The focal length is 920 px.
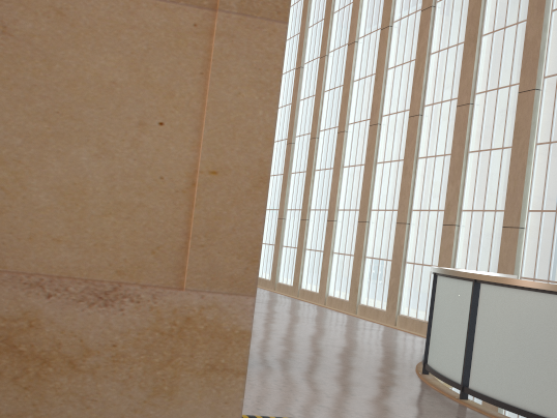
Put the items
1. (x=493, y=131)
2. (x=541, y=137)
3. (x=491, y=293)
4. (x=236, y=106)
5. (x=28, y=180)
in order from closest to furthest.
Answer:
(x=28, y=180) → (x=236, y=106) → (x=491, y=293) → (x=541, y=137) → (x=493, y=131)

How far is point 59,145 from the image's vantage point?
6.46m

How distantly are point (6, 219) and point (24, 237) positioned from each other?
0.56ft

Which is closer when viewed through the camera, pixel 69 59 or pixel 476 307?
pixel 69 59

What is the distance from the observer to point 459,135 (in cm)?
2666

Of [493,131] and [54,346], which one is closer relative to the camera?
[54,346]

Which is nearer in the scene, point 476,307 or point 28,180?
point 28,180

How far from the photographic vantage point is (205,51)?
676cm

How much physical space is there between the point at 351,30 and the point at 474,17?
33.3ft

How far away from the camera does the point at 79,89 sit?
6.49 metres

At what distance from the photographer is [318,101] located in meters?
39.1

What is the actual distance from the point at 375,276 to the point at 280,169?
44.0 ft

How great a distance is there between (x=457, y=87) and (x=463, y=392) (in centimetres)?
1639

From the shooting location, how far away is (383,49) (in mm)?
32955

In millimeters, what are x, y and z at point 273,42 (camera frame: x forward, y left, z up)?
(6889, 35, 1241)

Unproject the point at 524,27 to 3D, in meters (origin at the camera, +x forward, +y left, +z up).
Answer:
(24.28, -6.46, 4.77)

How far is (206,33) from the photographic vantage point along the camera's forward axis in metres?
6.77

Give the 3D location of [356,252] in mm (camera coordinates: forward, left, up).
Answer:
(32936, -2811, -1587)

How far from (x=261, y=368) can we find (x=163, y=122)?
7369 millimetres

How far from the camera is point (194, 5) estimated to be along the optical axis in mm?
6741

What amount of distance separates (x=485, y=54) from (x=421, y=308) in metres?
7.75

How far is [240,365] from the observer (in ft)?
22.3

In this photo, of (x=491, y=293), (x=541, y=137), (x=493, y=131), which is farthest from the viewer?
(x=493, y=131)
